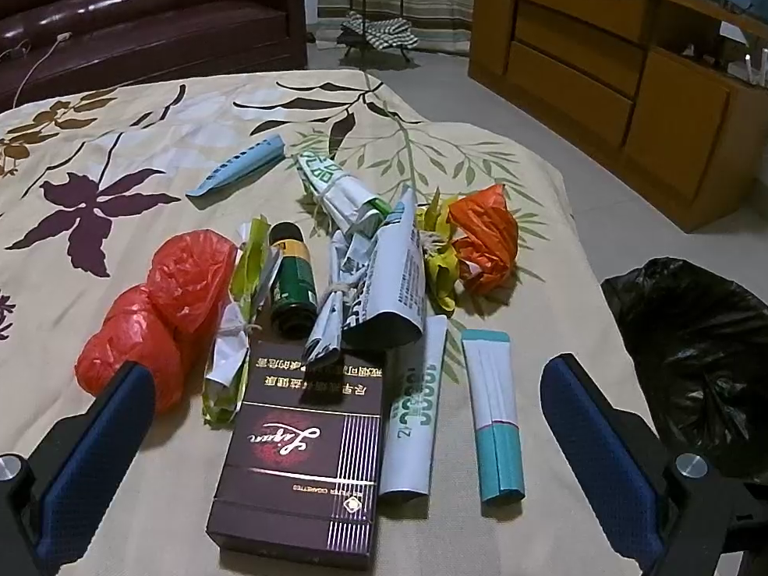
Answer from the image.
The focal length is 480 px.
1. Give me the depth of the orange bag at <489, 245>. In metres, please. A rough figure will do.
0.23 metres.
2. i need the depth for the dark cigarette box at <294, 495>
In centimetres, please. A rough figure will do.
14 centimetres.
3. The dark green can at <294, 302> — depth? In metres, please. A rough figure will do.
0.22 metres.
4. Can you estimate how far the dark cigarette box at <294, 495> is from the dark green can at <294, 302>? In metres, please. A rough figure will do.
0.09 metres.
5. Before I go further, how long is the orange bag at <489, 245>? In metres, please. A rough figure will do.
0.05 metres.
